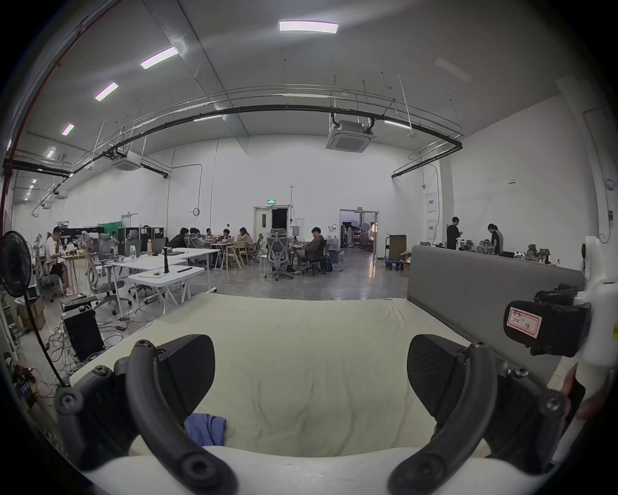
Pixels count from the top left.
> How much distance separates the camera from pixel 323,152 in meters? Tell me briefly.
Close to 7.16 metres.
> How much distance separates the camera from pixel 207,134 in meters? Tell me briefly.
Close to 6.26 metres.
> How much distance separates the camera from pixel 264,394 in meters? Tell me briefly.
Close to 0.52 metres.
> How much distance separates the camera from pixel 429,214 in meters? Tell me briefly.
Close to 7.19 metres.
> How much distance separates the camera from pixel 156,248 in meters? Tell me briefly.
Close to 2.04 metres.
> How much distance separates the camera from pixel 374,284 in meters? Tell me briefly.
Close to 4.02 metres.
